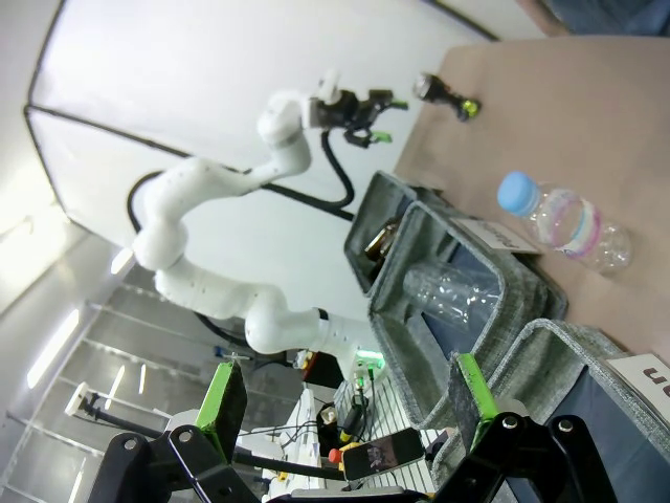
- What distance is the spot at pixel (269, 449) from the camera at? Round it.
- roughly 1.2 metres
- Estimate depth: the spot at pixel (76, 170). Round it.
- roughly 1.5 metres
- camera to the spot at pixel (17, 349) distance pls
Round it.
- roughly 2.6 metres
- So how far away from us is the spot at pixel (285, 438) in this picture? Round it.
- roughly 1.3 metres
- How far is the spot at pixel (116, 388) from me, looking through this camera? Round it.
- roughly 3.4 metres
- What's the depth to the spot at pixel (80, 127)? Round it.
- roughly 1.3 metres
